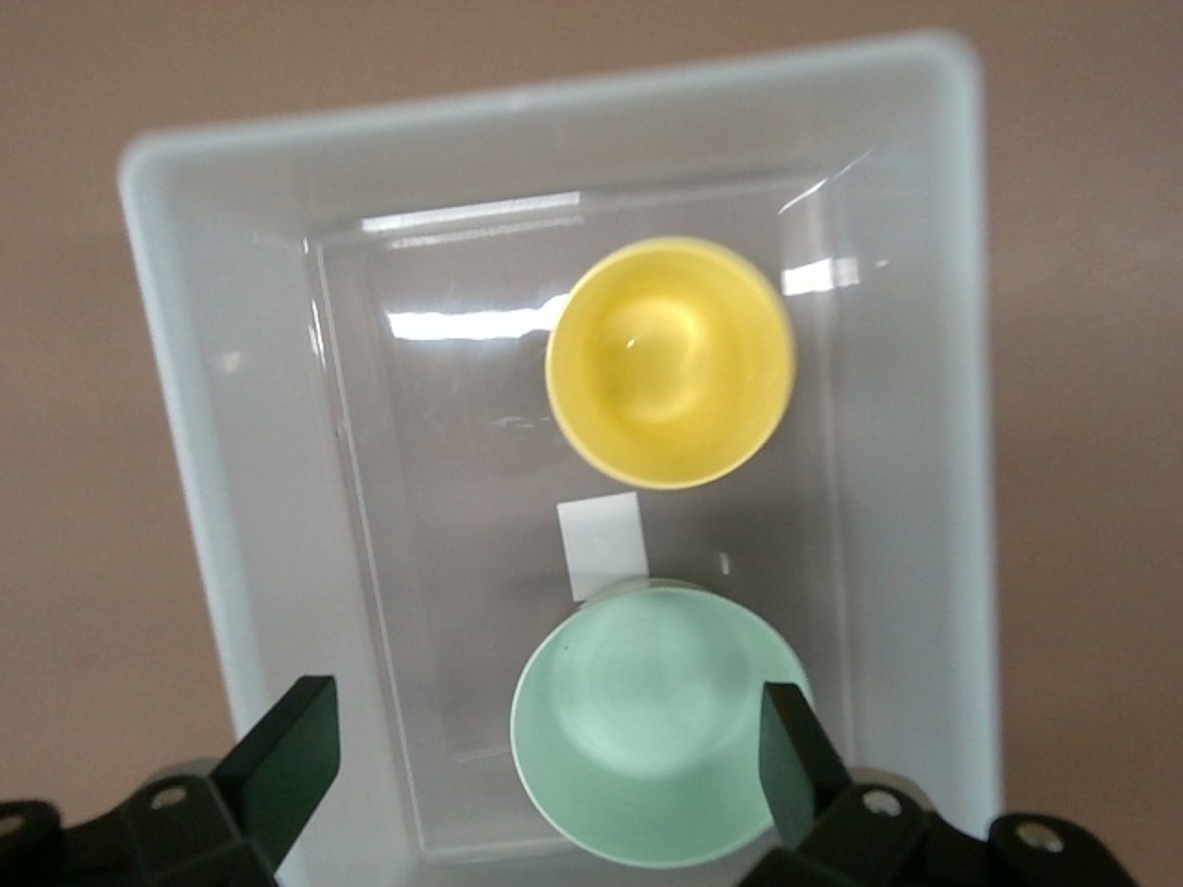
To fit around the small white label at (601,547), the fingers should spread 3.6 cm.
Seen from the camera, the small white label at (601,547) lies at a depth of 32.1 cm.
